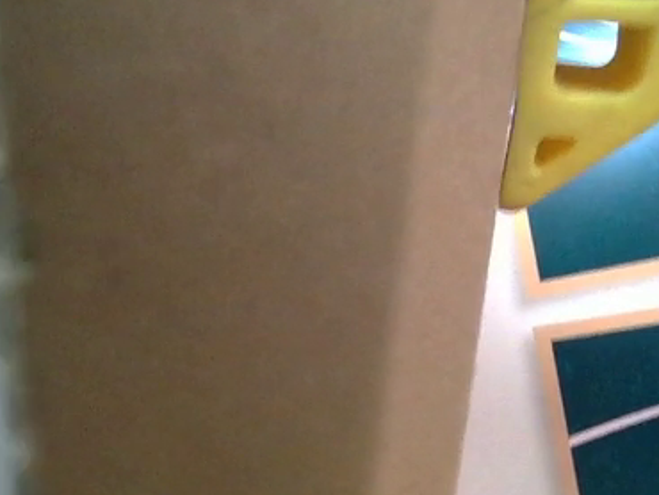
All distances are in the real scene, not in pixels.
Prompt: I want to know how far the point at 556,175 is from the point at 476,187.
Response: 3.9 cm

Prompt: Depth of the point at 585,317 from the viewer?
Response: 49.8 cm

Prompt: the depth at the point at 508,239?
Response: 52.6 cm

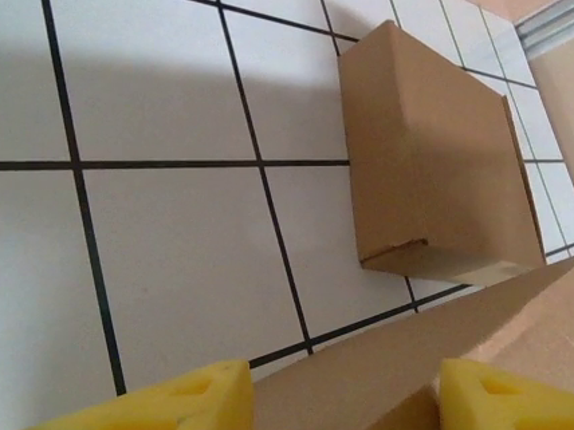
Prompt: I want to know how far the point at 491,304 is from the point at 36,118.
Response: 18.7 cm

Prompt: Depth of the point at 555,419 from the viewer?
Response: 6.9 cm

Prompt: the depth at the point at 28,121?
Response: 22.0 cm

